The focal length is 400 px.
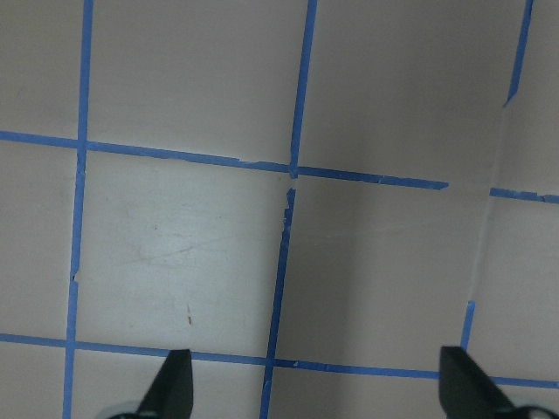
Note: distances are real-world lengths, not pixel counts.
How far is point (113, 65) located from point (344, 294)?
372 millimetres

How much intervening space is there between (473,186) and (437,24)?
18.9 cm

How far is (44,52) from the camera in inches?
17.21

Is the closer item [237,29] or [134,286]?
[237,29]

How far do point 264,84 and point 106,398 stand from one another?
42.2 centimetres

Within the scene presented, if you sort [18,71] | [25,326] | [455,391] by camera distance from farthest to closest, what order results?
[25,326] → [18,71] → [455,391]

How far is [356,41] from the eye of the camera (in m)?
0.45

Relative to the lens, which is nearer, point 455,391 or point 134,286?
point 455,391

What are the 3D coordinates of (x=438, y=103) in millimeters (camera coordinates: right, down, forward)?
(179, -124, 464)

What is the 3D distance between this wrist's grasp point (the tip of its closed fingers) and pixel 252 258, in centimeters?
32.3

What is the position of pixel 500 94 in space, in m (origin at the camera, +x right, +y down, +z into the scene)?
(0.252, -0.134, 0.466)

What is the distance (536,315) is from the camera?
0.51 metres

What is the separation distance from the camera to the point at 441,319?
50.1 cm

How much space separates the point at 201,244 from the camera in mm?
474

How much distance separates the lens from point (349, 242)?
1.581ft

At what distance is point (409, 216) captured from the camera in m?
0.48

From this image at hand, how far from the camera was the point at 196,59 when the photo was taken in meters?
0.45

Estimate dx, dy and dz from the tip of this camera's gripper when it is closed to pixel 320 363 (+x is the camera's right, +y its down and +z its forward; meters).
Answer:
(0.036, 0.132, 0.342)

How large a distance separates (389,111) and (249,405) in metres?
0.40

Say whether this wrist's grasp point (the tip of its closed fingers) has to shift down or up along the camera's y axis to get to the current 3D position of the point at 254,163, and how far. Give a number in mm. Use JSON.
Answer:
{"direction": "up", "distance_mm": 112}

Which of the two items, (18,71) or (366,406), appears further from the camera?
(366,406)

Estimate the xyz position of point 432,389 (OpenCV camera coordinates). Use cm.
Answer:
(19.2, 22.7, 51.4)

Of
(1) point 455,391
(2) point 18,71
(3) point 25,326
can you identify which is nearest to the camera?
(1) point 455,391

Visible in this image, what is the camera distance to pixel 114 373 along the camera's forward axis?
492mm

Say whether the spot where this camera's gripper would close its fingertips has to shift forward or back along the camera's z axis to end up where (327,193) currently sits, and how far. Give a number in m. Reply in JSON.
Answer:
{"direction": "forward", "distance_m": 0.313}

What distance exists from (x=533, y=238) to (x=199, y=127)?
0.42m

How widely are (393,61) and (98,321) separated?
457 mm
